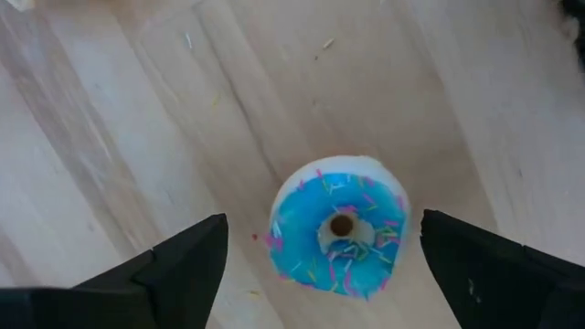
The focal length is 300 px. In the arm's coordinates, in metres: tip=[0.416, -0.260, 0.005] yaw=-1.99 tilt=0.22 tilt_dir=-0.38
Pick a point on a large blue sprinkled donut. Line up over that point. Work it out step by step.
Large blue sprinkled donut: pixel (320, 200)
Where the gripper would land: (322, 219)
Error right in the image ≈ -0.001 m
Error up in the image ≈ 0.010 m
Image right, in the arm's axes = (cos(yaw), sin(yaw)) = (cos(-1.99), sin(-1.99)) = (-0.407, -0.913)
Image up, in the arm's axes = (-sin(yaw), cos(yaw)) = (0.913, -0.407)
Move = error right × image right + error up × image up = -0.001 × (-0.407, -0.913) + 0.010 × (0.913, -0.407) = (0.010, -0.003) m
Goal = tip + move = (0.416, -0.260) + (0.010, -0.003) = (0.426, -0.263) m
Length of the move = √(0.010² + (-0.003)²) = 0.010 m
Lined up before moving (within 0.02 m)? 0.010 < 0.02, so yes
